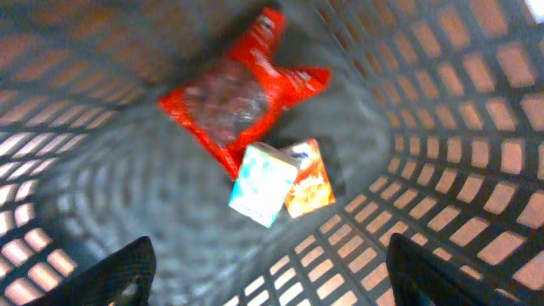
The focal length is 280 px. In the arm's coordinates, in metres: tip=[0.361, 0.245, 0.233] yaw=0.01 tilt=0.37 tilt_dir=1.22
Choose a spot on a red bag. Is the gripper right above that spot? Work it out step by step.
Red bag: pixel (229, 104)
Going straight down, the gripper lands at: (247, 167)
Gap right in the image ≈ -0.015 m
Gap up in the image ≈ 0.059 m
Image right, in the arm's axes = (cos(yaw), sin(yaw)) = (cos(0.01), sin(0.01)) = (1.000, 0.010)
Image up, in the arm's axes = (-sin(yaw), cos(yaw)) = (-0.010, 1.000)
Move = gap right · image right + gap up · image up = -0.015 · (1.000, 0.010) + 0.059 · (-0.010, 1.000) = (-0.016, 0.059) m
Target = tip + move = (0.361, 0.245) + (-0.016, 0.059) = (0.345, 0.304) m
Distance to move = √((-0.016)² + 0.059²) = 0.061 m
Lined up (within 0.02 m)? 0.061 ≥ 0.02, so no
